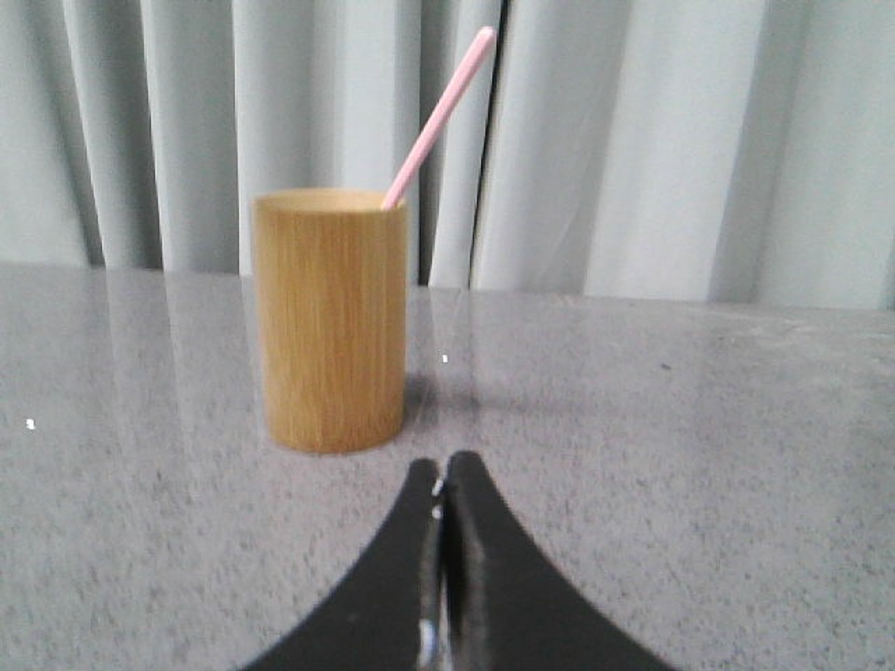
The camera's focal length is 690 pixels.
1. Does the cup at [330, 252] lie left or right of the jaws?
Looks like left.
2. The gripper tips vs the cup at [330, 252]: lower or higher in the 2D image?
In the 2D image, the gripper tips appear lower than the cup at [330, 252].
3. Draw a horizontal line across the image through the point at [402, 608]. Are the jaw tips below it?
No.
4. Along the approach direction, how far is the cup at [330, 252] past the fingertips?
Still 226 millimetres.
